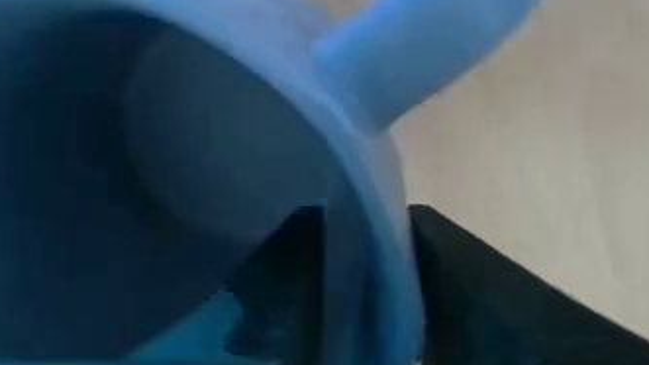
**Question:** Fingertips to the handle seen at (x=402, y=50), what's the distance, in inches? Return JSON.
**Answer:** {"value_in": 1.3}

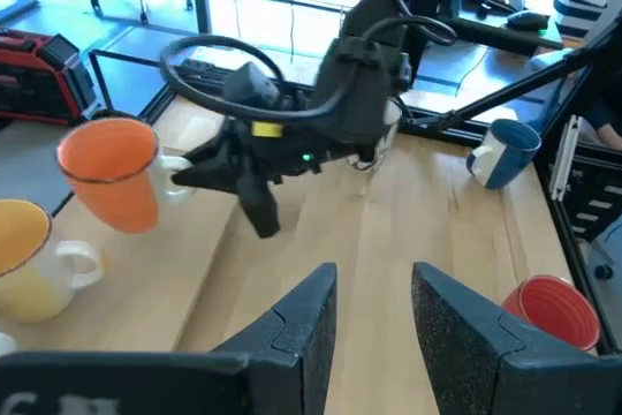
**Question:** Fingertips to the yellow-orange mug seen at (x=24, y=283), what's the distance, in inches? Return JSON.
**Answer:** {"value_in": 13.2}

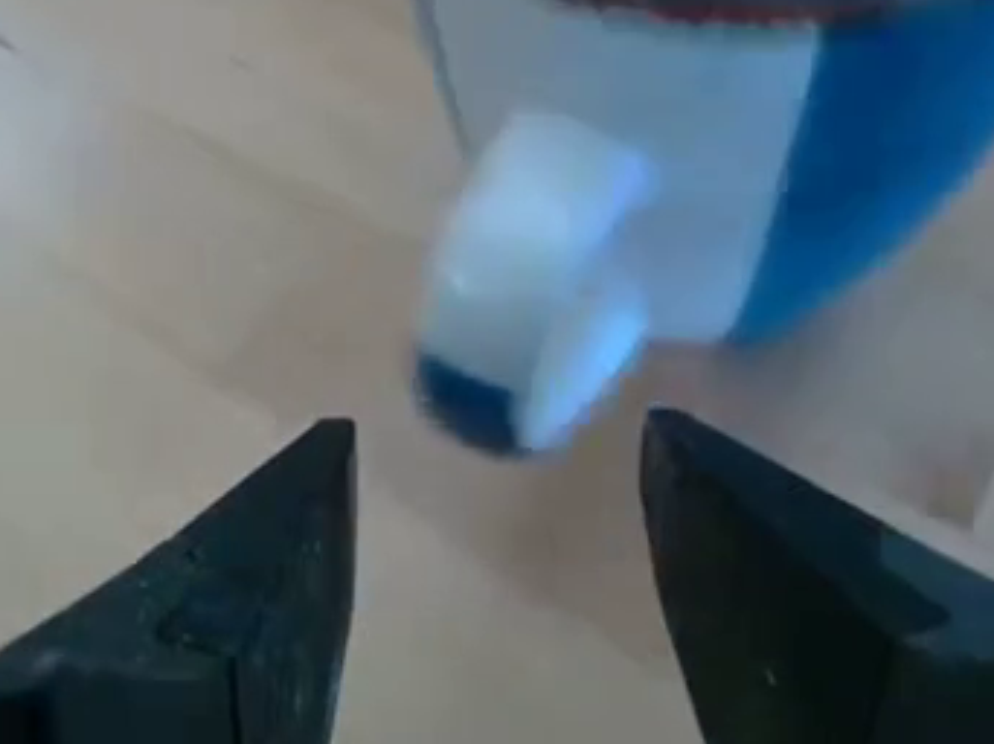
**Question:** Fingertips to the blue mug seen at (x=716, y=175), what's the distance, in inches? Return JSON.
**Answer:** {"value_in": 1.6}

